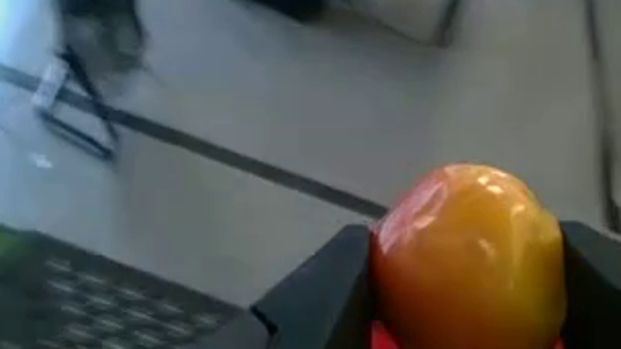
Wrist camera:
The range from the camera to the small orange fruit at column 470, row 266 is 0.086 meters.
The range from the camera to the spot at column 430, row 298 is 0.088 meters.
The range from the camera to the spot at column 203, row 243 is 1.720 meters.
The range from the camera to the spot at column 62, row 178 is 1.788 meters.
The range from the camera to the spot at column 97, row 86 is 1.844 meters.
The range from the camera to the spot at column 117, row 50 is 1.854 meters.
